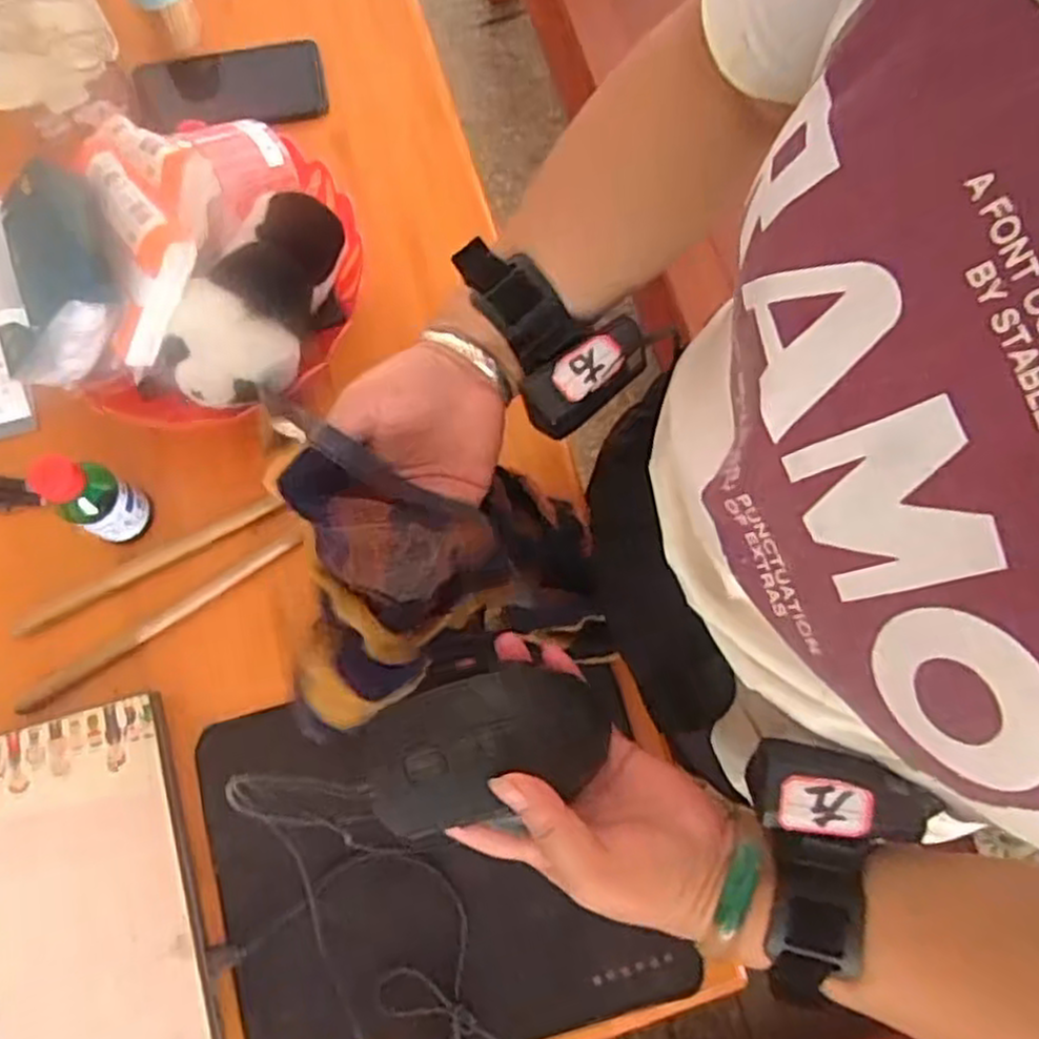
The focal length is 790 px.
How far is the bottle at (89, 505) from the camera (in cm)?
54.2
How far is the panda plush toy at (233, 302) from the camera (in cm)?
54.0
